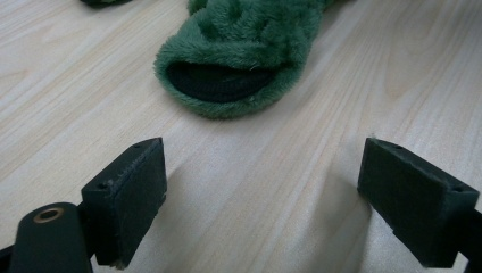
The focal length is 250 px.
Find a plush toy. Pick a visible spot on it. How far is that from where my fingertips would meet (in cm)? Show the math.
Where the fingertips would meet: at (262, 153), depth ≈ 11.4 cm
Plush toy: at (231, 59), depth ≈ 10.7 cm
Ahead = object depth − fingertip depth = 10.7 − 11.4 = -0.7 cm
Right of the fingertips ≈ -1.4 cm
Down from the fingertips ≈ -4.1 cm
Straight-line distance = √(ahead² + right² + down²) = √((-0.7)² + (-1.4)² + (-4.1)²) = 4.4 cm
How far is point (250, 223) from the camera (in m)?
0.098
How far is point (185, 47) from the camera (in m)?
0.110
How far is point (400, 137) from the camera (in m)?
0.115
